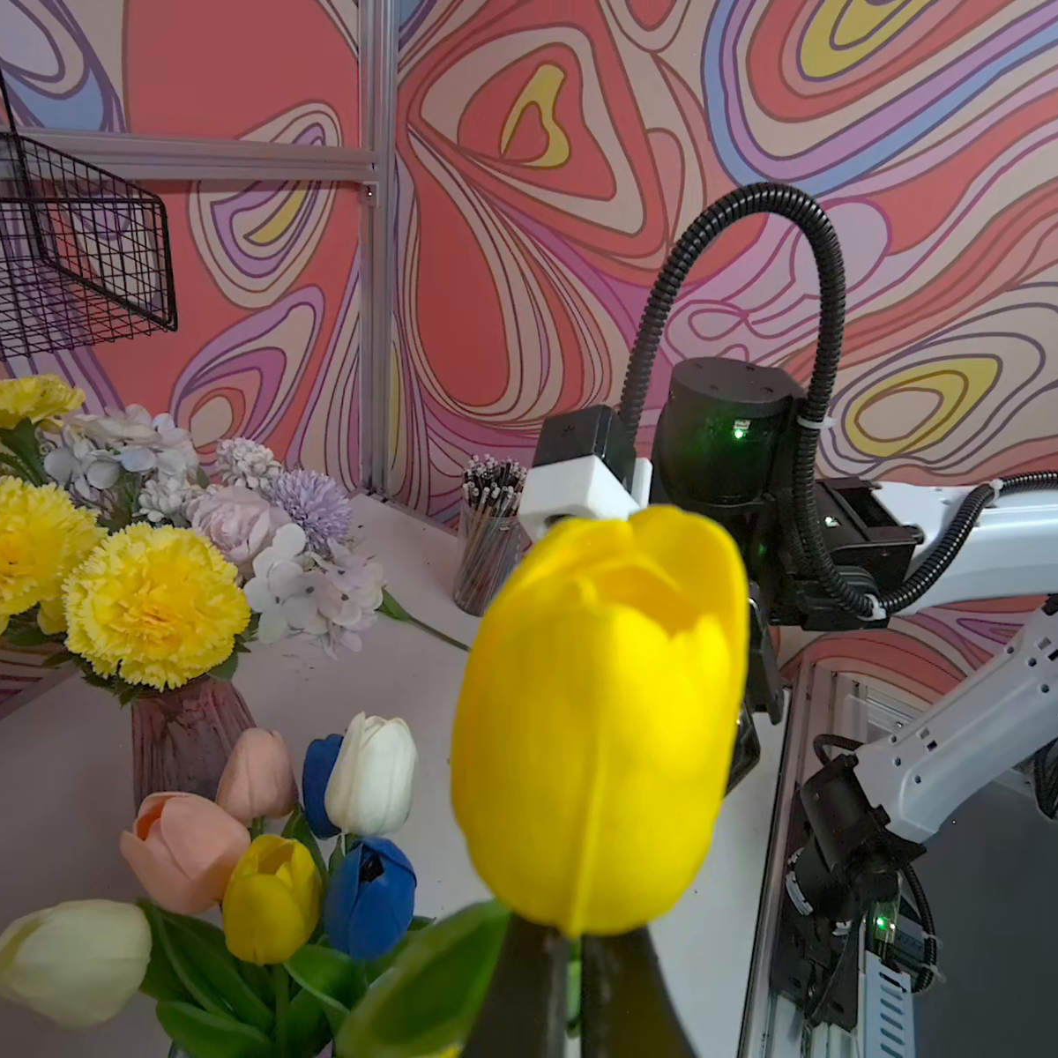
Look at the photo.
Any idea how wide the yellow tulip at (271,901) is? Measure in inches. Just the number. 1.3
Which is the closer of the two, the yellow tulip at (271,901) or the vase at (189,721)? yellow tulip
